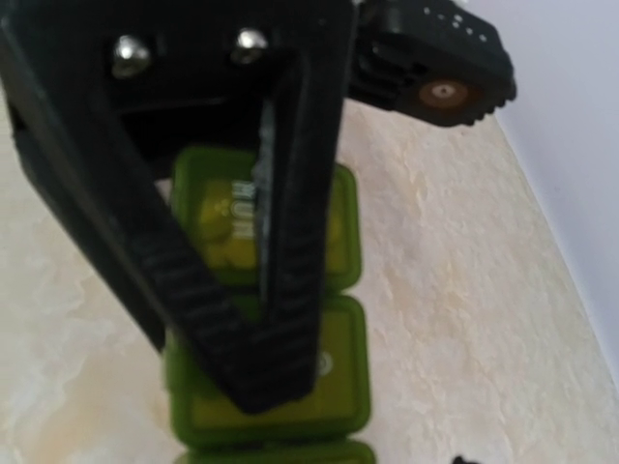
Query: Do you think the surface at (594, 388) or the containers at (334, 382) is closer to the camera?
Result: When the surface at (594, 388) and the containers at (334, 382) are compared by distance to the camera, the closer is the containers at (334, 382).
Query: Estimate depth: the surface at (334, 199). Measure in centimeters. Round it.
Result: The camera is separated from the surface at (334, 199) by 10 cm.
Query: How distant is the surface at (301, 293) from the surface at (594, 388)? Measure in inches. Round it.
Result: The 3D distance between the surface at (594, 388) and the surface at (301, 293) comes to 18 in.
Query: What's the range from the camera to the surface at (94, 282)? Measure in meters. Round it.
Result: The surface at (94, 282) lies at roughly 0.21 m from the camera.
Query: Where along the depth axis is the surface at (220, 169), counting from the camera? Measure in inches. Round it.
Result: The estimated depth of the surface at (220, 169) from the camera is 4 in.
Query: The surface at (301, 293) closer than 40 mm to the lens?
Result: No.
